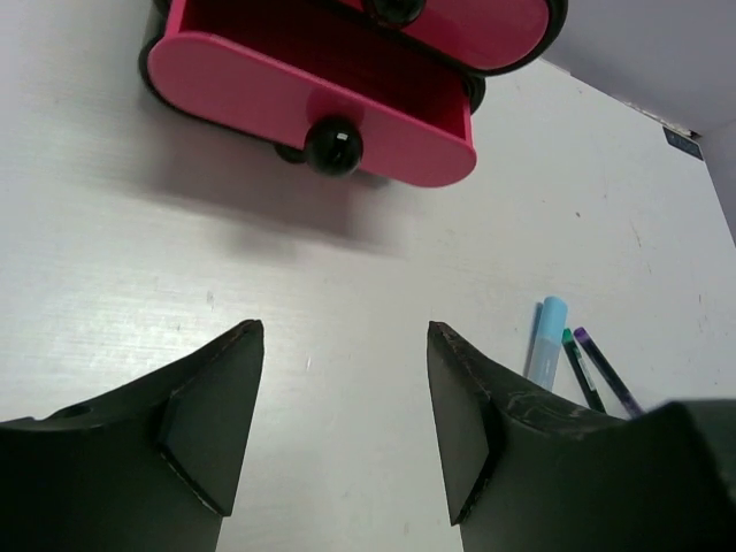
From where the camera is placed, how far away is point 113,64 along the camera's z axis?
289 millimetres

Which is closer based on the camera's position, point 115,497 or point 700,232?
point 115,497

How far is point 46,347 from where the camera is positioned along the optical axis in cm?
22.5

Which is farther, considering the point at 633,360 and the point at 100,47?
the point at 633,360

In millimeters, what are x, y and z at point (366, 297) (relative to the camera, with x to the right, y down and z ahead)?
(5, 12, 327)

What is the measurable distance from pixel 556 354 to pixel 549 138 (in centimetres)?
26.8

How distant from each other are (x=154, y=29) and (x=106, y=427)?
0.331 meters

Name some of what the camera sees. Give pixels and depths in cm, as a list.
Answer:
- pulled-out drawer (289,81): 20.9 cm
- light-blue highlighter (551,334): 38.9 cm

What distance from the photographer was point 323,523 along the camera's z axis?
26.2 centimetres

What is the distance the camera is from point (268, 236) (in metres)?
0.304

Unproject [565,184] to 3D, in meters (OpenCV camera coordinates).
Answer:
(0.231, -0.107, 0.503)

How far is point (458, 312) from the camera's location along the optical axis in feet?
1.197

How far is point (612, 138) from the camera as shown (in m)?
0.598

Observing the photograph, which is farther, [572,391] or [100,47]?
[572,391]

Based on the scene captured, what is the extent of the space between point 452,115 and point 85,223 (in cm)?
22.6

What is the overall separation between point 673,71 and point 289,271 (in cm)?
66.4

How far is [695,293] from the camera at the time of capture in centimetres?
57.3

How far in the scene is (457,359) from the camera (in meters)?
0.106
